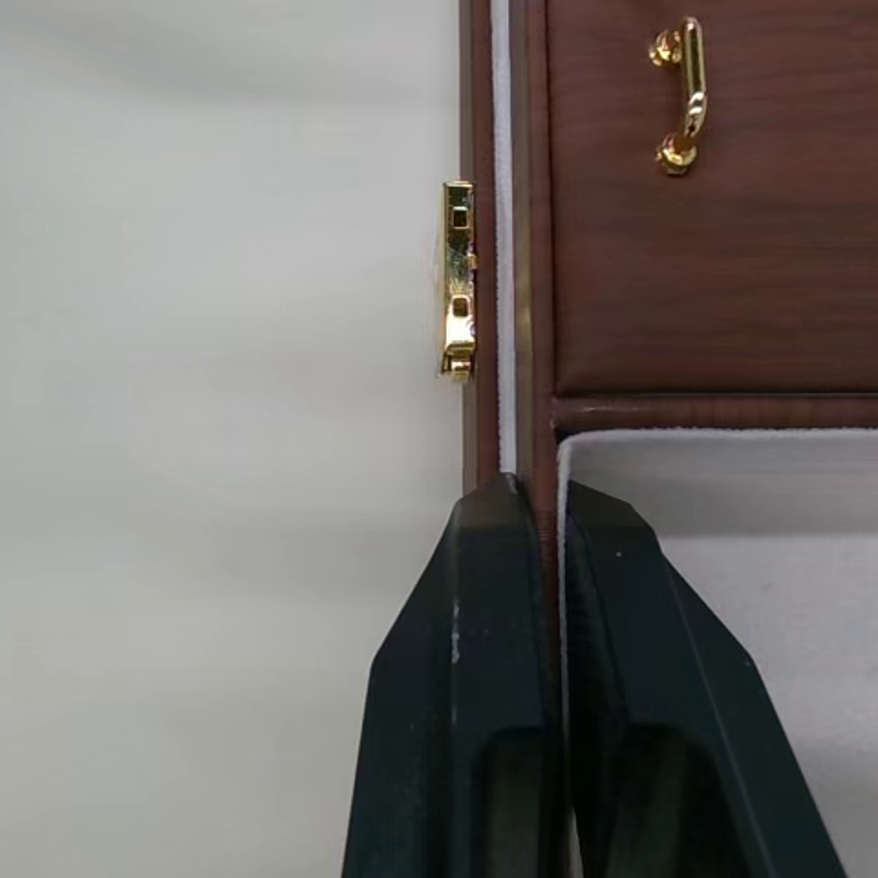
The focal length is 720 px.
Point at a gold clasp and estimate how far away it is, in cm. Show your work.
Position in the image: (456, 251)
Edge pixels: (456, 182), (456, 379)
Span in the image = 379 - 182 = 197 px
Real span ≈ 3.4 cm
Distance = focal length * real span / span in the image = 720 * 3.4 / 197 = 12.4 cm
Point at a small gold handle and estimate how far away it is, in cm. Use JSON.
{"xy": [675, 46], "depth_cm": 8.3}
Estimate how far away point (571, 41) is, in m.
0.09
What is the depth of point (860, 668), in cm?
10.7
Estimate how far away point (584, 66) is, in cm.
8.5
